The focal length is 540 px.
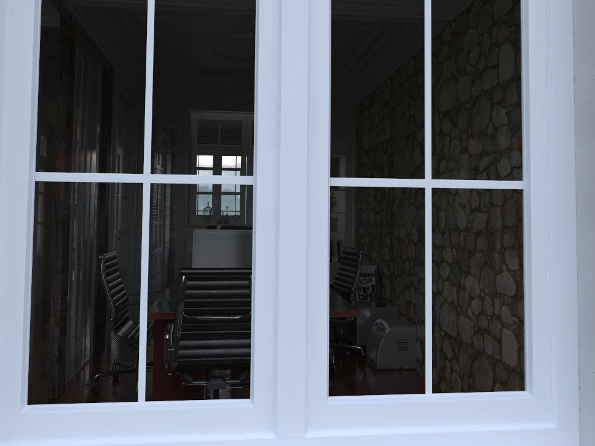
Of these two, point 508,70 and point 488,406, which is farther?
point 508,70

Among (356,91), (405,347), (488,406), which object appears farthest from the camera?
(356,91)

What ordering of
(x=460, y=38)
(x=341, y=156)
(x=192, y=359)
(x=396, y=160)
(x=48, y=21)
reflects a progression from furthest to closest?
(x=341, y=156) > (x=396, y=160) > (x=48, y=21) > (x=460, y=38) > (x=192, y=359)

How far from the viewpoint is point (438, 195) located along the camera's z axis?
4.26m

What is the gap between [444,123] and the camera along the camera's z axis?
4110 mm

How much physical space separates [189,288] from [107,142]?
2761mm

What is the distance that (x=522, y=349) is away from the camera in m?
3.06

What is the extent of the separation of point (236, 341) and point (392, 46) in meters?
3.33

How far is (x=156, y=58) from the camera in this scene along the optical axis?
5.75 m

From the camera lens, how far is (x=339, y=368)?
4794 mm

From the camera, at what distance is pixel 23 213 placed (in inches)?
51.7

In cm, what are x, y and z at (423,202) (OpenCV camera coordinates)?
(106, -18, 461)

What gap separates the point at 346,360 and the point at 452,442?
3695 mm

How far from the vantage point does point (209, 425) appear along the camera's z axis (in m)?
1.37

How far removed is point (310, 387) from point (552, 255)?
728mm

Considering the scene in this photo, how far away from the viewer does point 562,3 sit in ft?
4.77

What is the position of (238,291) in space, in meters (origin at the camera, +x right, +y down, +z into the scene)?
(-0.33, 0.38, 3.09)

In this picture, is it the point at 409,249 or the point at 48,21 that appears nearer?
the point at 48,21

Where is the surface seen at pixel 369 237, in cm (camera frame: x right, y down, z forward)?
(84, 17, 644)

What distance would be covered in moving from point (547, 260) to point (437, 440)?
55 cm

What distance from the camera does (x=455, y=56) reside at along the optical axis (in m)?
3.90

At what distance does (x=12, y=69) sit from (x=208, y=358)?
85.8 inches

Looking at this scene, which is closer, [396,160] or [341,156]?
[396,160]
